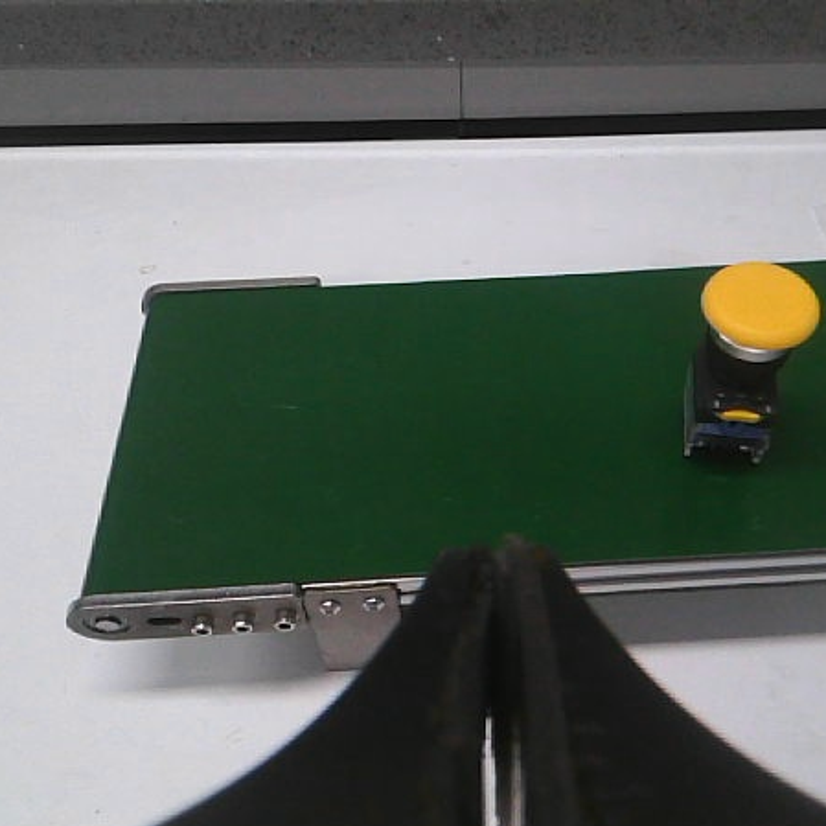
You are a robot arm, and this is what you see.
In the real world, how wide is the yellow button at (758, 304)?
That'd be about 4 centimeters.
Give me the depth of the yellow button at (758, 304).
31 centimeters or so.
